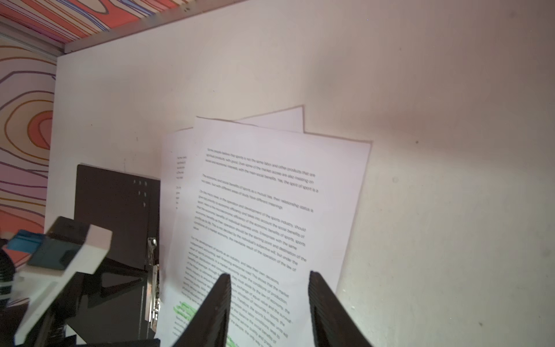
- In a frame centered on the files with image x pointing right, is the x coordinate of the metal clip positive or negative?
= negative
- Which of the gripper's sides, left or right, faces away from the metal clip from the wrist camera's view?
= right
